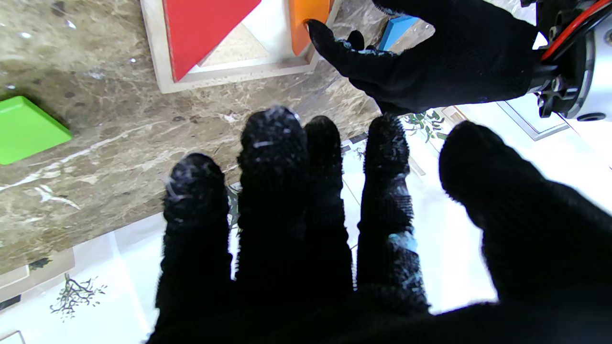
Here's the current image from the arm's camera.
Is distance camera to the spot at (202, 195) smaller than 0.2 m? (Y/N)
Y
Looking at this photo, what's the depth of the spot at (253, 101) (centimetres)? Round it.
31 cm
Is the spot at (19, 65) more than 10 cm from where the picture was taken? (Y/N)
Y
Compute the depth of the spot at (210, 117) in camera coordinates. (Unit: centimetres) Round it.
30 cm
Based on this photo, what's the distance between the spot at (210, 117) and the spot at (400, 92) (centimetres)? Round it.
21 cm
